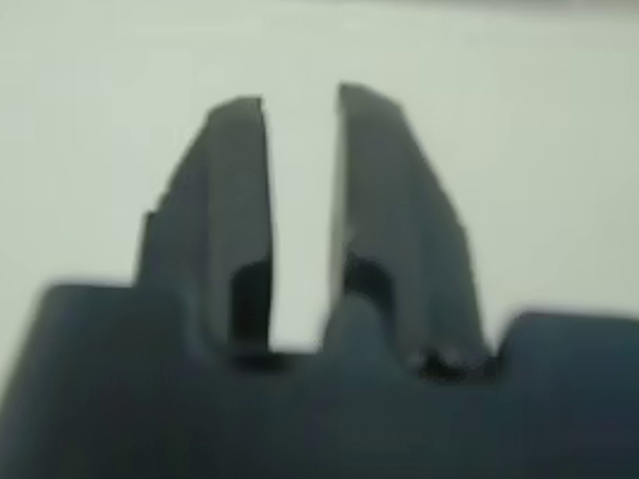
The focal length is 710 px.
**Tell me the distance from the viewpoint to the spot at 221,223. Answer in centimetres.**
8.5cm.

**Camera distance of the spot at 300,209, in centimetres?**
35.2cm.

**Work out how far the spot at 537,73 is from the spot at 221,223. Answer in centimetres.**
53.1cm.

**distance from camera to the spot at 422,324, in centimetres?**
7.3cm.

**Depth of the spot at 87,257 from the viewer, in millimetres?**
304mm.

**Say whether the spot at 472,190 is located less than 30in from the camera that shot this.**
Yes.

